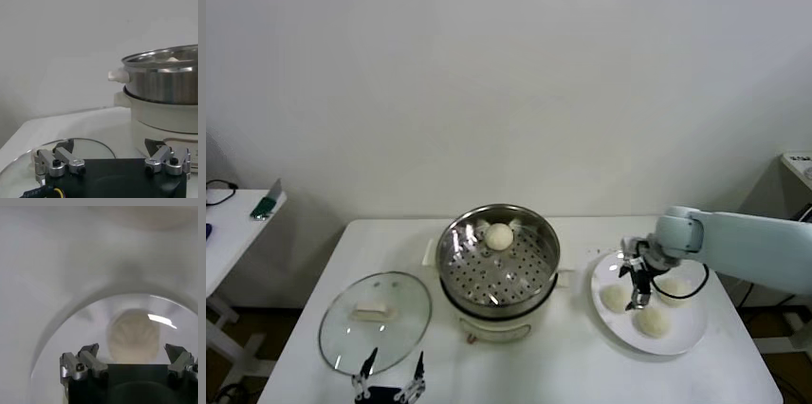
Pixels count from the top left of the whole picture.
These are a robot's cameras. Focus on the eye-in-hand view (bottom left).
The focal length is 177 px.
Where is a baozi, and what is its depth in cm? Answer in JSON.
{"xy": [134, 335], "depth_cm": 28.0}
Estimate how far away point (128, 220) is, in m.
0.298
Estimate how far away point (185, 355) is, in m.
0.177
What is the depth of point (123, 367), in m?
0.158
